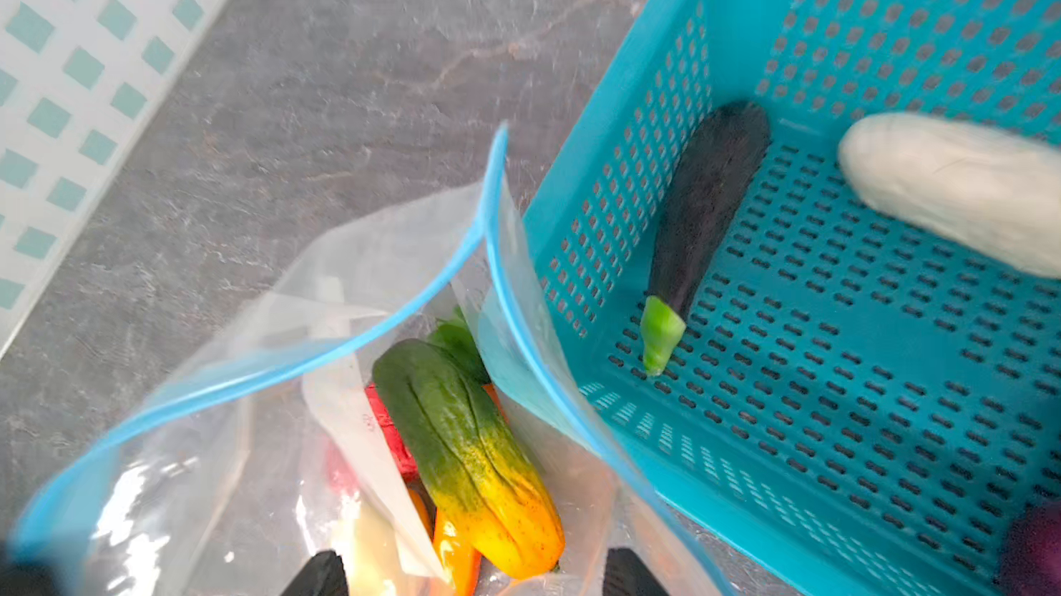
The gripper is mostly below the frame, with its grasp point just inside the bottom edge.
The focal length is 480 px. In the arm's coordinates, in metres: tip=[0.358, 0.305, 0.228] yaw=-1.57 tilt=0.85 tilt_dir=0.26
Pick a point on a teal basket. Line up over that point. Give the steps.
Teal basket: pixel (889, 391)
Where the gripper would land: (556, 531)
Error right in the image ≈ 0.173 m
Error up in the image ≈ 0.061 m
Image right, in the arm's axes = (cos(yaw), sin(yaw)) = (cos(-1.57), sin(-1.57)) = (0.001, -1.000)
Image up, in the arm's axes = (-sin(yaw), cos(yaw)) = (1.000, 0.001)
Move = error right × image right + error up × image up = 0.173 × (0.001, -1.000) + 0.061 × (1.000, 0.001) = (0.061, -0.173) m
Goal = tip + move = (0.358, 0.305) + (0.061, -0.173) = (0.419, 0.132) m
Distance to move = √(0.061² + (-0.173)²) = 0.183 m
Lined up before the move (within 0.02 m)? 0.183 ≥ 0.02, so no
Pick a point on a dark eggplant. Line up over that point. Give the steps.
Dark eggplant: pixel (722, 156)
Where the gripper would land: (556, 531)
Error right in the image ≈ 0.104 m
Error up in the image ≈ 0.183 m
Image right, in the arm's axes = (cos(yaw), sin(yaw)) = (cos(-1.57), sin(-1.57)) = (0.001, -1.000)
Image up, in the arm's axes = (-sin(yaw), cos(yaw)) = (1.000, 0.001)
Move = error right × image right + error up × image up = 0.104 × (0.001, -1.000) + 0.183 × (1.000, 0.001) = (0.183, -0.104) m
Goal = tip + move = (0.358, 0.305) + (0.183, -0.104) = (0.541, 0.201) m
Distance to move = √(0.183² + (-0.104)²) = 0.210 m
Lined up before the move (within 0.02 m)? 0.210 ≥ 0.02, so no
